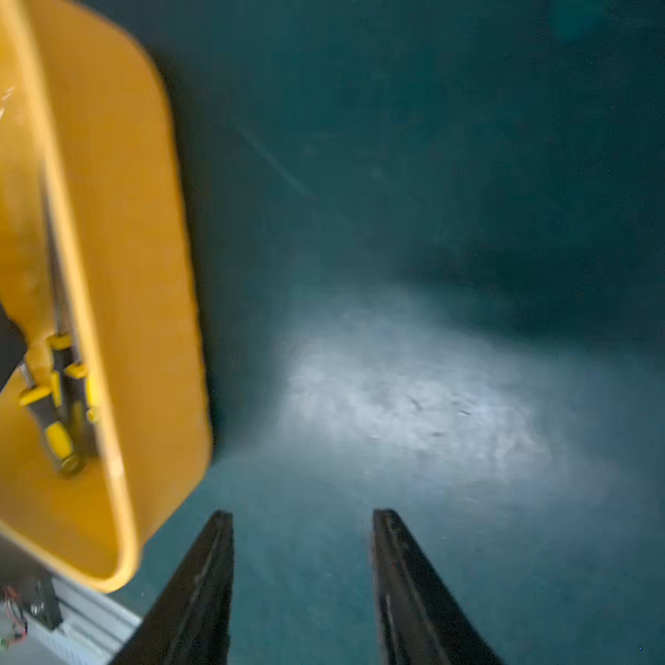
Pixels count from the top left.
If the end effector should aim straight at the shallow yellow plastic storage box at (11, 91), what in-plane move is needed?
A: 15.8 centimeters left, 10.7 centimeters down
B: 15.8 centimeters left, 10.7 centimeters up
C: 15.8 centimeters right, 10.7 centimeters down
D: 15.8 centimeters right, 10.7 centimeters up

B: 15.8 centimeters left, 10.7 centimeters up

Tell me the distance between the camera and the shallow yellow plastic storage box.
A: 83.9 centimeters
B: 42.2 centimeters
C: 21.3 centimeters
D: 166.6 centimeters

C: 21.3 centimeters

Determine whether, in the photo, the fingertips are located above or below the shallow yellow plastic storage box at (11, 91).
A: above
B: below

B: below

